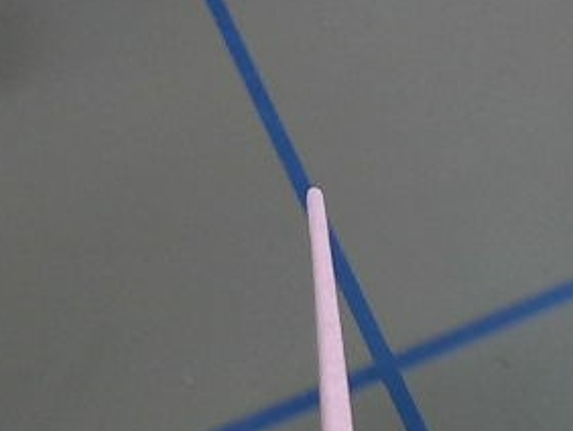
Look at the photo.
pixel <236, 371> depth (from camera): 19.3 inches
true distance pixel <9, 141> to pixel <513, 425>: 12.5 inches
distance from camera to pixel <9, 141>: 21.2 inches
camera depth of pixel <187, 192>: 20.7 inches
